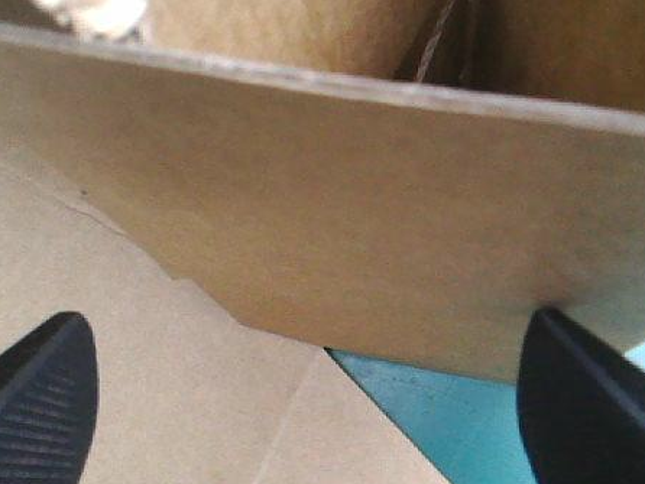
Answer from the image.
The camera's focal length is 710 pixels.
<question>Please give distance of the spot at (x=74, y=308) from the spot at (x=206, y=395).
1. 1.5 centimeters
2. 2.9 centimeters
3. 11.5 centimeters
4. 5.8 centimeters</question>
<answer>4</answer>
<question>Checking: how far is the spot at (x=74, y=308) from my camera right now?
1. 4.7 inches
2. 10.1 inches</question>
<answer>2</answer>
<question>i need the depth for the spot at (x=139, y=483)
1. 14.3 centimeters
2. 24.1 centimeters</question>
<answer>2</answer>
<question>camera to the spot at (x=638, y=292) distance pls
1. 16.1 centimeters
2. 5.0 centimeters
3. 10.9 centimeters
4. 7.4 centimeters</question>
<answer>3</answer>
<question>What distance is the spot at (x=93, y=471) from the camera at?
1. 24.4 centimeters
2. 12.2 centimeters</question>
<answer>1</answer>
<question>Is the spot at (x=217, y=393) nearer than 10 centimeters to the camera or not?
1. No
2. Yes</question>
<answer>1</answer>
